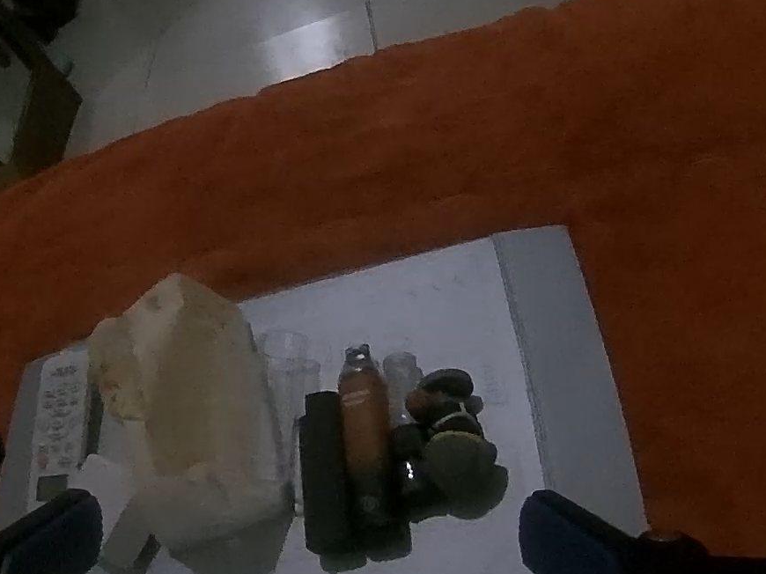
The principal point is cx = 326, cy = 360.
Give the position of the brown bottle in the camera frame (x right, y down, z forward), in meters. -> [0.029, 0.049, 0.349]
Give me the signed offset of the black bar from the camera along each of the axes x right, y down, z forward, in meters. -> [0.008, 0.069, 0.346]
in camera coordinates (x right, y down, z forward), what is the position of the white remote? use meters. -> [-0.190, 0.055, 0.470]
